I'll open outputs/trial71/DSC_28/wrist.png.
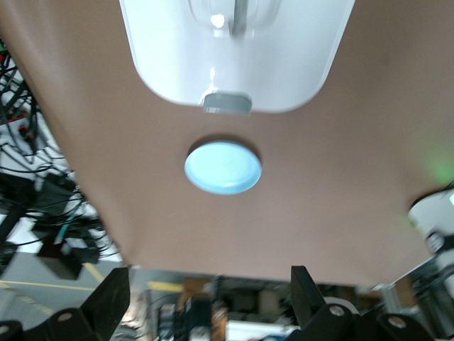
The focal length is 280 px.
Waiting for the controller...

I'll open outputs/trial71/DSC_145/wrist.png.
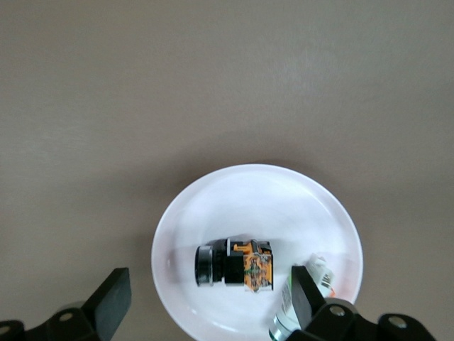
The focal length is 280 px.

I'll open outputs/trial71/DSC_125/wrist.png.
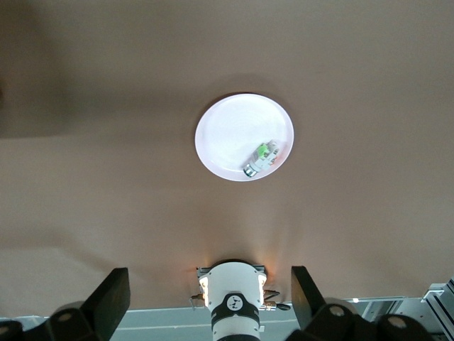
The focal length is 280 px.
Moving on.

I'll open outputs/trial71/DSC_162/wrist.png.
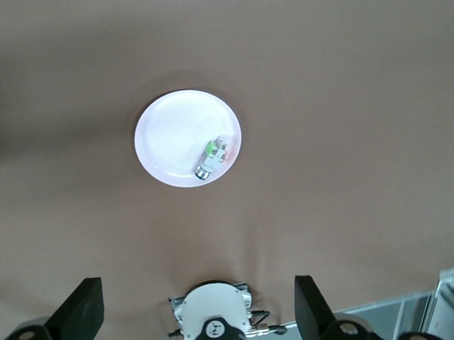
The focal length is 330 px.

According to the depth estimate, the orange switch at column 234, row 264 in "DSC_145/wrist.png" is 9.1 inches from the camera.
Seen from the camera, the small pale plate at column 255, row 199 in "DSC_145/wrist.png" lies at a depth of 9.6 inches.
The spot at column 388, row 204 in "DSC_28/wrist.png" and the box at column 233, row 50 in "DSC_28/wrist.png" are 26.9 inches apart.
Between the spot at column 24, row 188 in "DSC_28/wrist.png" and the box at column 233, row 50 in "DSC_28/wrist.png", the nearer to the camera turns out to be the box at column 233, row 50 in "DSC_28/wrist.png".
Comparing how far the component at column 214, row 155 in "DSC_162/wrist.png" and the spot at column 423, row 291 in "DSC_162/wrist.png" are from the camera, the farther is the spot at column 423, row 291 in "DSC_162/wrist.png".
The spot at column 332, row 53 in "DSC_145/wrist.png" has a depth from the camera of 8.8 inches.
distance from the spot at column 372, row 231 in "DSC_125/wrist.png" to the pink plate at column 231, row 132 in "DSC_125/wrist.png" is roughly 18.3 inches
